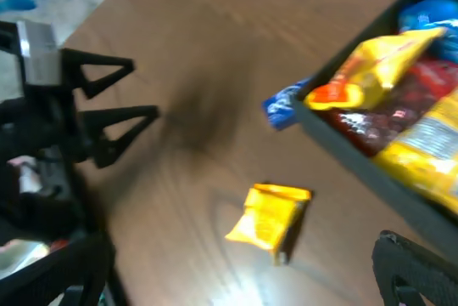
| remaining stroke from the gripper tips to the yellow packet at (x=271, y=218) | 0.15 meters |
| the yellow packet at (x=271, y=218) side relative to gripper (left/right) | right |
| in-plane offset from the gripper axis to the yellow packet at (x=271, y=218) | right by 0.03 meters and down by 0.10 meters |
